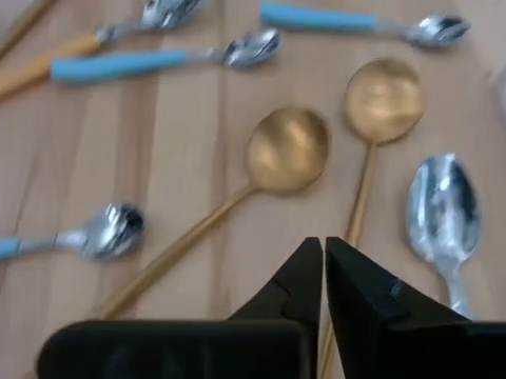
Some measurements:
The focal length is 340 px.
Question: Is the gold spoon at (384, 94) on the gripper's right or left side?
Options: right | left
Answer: right

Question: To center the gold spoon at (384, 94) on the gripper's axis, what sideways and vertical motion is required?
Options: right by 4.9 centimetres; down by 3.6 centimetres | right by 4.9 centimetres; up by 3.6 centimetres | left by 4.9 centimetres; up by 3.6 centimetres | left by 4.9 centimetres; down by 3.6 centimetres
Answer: right by 4.9 centimetres; up by 3.6 centimetres

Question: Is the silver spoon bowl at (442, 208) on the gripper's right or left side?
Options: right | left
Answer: right

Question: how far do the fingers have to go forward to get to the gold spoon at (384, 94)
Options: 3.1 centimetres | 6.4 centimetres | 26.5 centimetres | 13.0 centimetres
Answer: 13.0 centimetres

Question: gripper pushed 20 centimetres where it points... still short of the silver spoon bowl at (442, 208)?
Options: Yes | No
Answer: No

